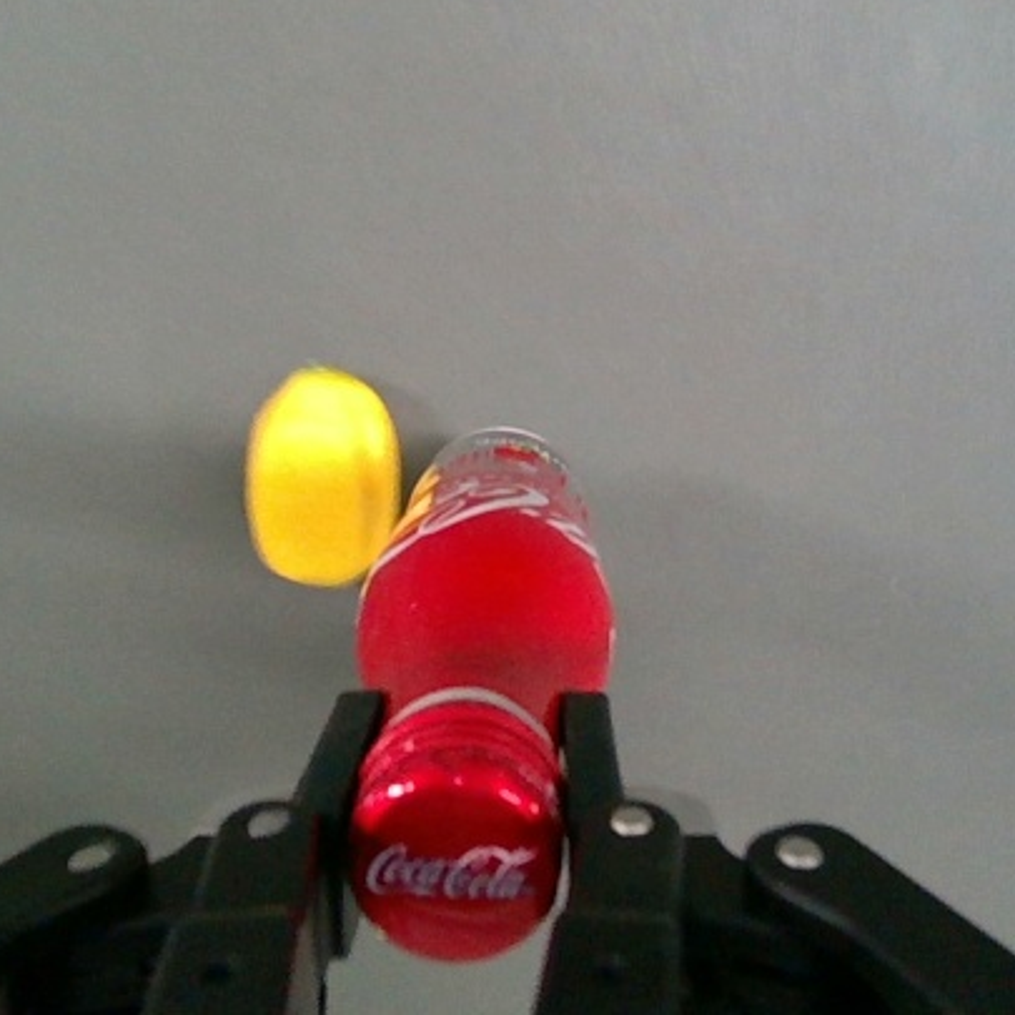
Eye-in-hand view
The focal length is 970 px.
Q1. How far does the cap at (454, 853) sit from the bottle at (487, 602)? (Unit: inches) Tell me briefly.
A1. 2.0 inches

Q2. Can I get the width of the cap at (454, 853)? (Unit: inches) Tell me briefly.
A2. Maybe 0.9 inches.

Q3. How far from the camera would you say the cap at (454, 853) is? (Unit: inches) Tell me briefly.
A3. Looks like 4.2 inches.

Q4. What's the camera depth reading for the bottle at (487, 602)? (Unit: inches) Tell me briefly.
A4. Close to 6.0 inches.

